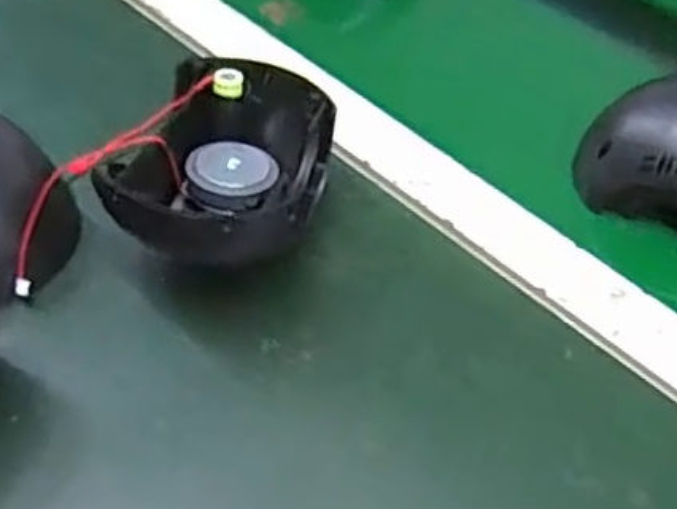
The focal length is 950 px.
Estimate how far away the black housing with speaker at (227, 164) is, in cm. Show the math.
Edges: (93, 170), (328, 169)
Physical size ≈ 11.8 cm
Size in pixels = √((328 − 93)² + (170 − 169)²) = 235 px
Depth = focal length × physical size / size in pixels = 950 × 11.8 / 235 = 47.7 cm
